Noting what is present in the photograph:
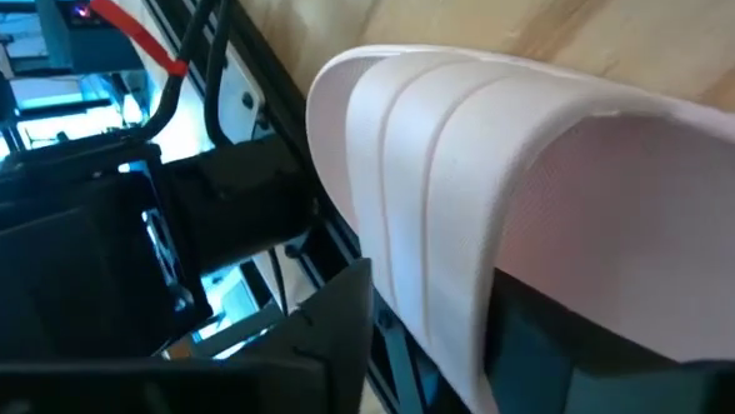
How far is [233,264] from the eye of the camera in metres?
0.208

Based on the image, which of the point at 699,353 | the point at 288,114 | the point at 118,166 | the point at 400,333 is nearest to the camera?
the point at 699,353

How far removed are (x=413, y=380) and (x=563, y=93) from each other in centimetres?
14.4

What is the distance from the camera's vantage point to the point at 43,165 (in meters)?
0.139

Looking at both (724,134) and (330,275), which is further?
(330,275)

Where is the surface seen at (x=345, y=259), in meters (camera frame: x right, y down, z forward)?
(-0.011, 0.028, 0.216)

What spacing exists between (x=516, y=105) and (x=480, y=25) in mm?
71

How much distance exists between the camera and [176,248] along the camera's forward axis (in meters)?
0.183

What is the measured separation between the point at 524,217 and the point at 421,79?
0.216ft

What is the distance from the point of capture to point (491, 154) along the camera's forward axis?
0.076 meters

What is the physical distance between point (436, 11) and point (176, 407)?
0.148m

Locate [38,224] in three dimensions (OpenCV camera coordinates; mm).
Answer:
(-96, 5, 121)

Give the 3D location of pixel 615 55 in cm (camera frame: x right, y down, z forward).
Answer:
(6.8, -4.1, 10.7)

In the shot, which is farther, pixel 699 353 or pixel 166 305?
pixel 166 305

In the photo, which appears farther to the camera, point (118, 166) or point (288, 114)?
point (288, 114)

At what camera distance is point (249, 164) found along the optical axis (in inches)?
7.55

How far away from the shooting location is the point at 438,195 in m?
0.088

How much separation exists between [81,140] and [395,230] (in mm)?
136

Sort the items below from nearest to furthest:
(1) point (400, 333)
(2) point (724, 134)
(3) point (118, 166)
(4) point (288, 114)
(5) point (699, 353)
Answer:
(2) point (724, 134), (5) point (699, 353), (3) point (118, 166), (1) point (400, 333), (4) point (288, 114)

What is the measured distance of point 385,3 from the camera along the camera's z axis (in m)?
0.163

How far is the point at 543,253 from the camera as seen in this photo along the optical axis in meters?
0.138

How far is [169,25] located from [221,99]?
0.267 feet

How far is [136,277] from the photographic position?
14.8cm
